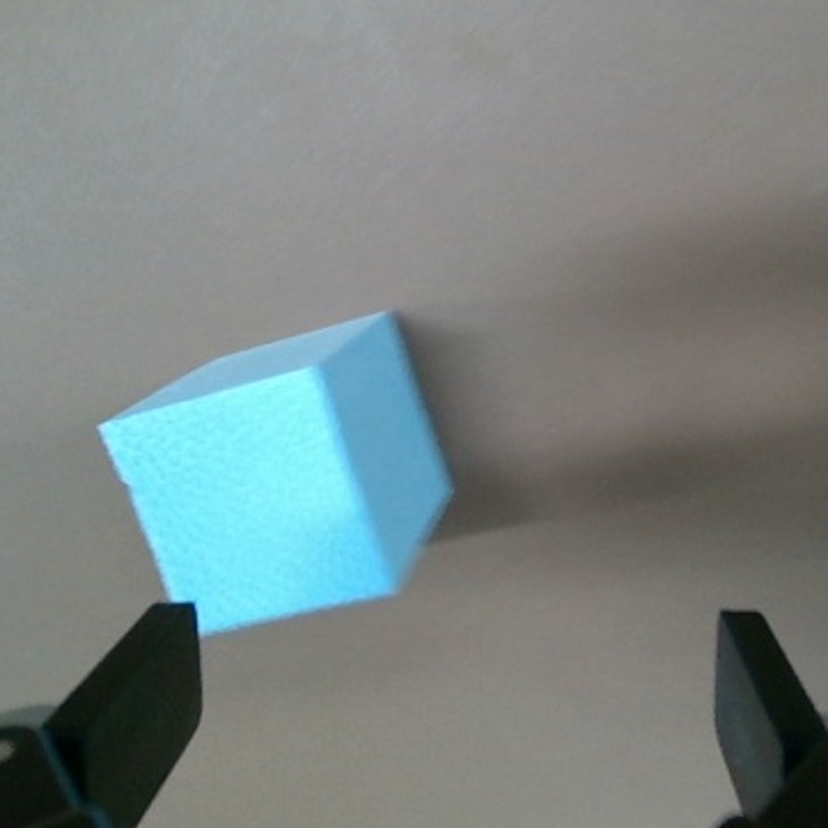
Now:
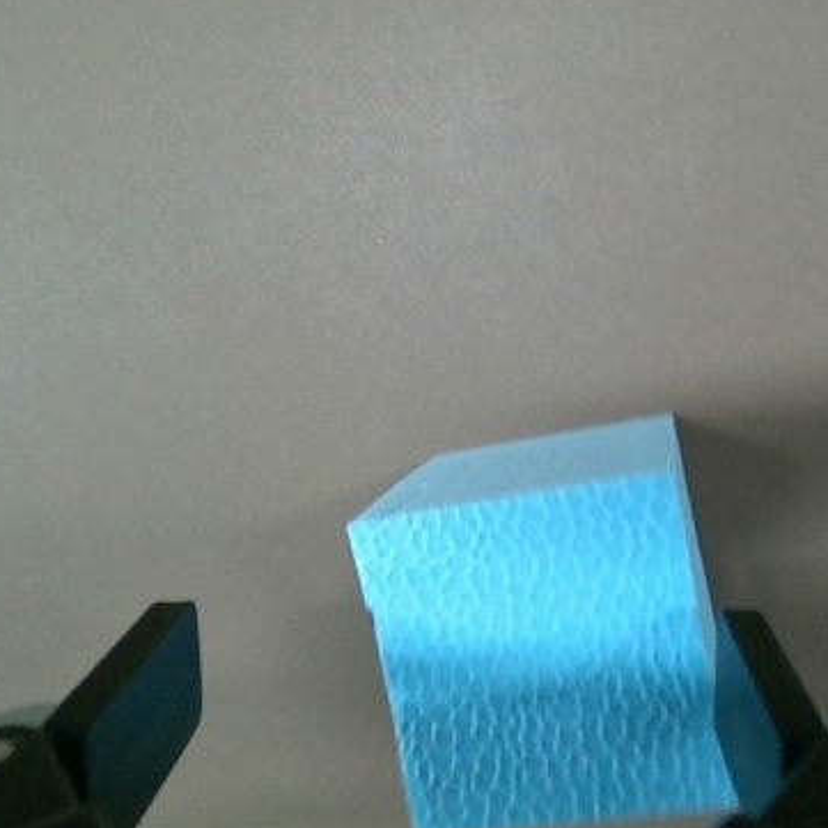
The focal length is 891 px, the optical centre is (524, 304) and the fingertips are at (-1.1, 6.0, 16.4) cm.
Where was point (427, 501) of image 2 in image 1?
[161, 402]
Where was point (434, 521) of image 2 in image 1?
[159, 418]
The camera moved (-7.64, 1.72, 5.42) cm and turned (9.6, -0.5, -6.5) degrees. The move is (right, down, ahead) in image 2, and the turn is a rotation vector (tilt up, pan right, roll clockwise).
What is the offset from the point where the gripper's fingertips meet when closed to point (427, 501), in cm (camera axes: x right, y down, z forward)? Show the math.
In image 1: (161, 402)
Lens distortion: small
With the camera's turn undone = (161, 402) rotated by (-9.6, 0.5, 6.5) degrees = (142, 513)
Disparity in x = 142 − 427 = -285 px
Pixels from centre = 142 − 524 = -382 px
Depth = (focal length × move right − pixels from centre × move ahead) / disparity = (891 × (-7.64) − (-382) × 5.42) / (-285) = (-6807.24 − (-2070.44)) / (-285) = -4736.8 / (-285) = 16.6 cm
Right of the camera = (x − centre x) × depth / focal length = (427 − 524) × 16.6 / 891 = -1.8 cm
Down from the camera = (y − centre y) × depth / focal length = (501 − 304) × 16.6 / 891 = 3.7 cm
From the fingertips = (right, down, depth) − fingertips = (-1.8, 3.7, 16.6) − (-1.1, 6.0, 16.4) = (-0.7, -2.3, 0.2) cm
Between the fingers? no
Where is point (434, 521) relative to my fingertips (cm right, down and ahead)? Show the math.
In image 1: (159, 418)
Lens distortion: small
With the camera's turn undone = (159, 418) rotated by (-9.6, 0.5, 6.5) degrees = (137, 530)
Disparity in x = 137 − 434 = -297 px
Pixels from centre = 137 − 524 = -387 px
Depth = (focal length × move right − pixels from centre × move ahead) / disparity = (891 × (-7.64) − (-387) × 5.42) / (-297) = (-6807.24 − (-2097.54)) / (-297) = -4709.7 / (-297) = 15.9 cm
Right of the camera = (x − centre x) × depth / focal length = (434 − 524) × 15.9 / 891 = -1.6 cm
Down from the camera = (y − centre y) × depth / focal length = (521 − 304) × 15.9 / 891 = 3.9 cm
From the fingertips = (right, down, depth) − fingertips = (-1.6, 3.9, 15.9) − (-1.1, 6.0, 16.4) = (-0.5, -2.1, -0.5) cm
Between the fingers? no
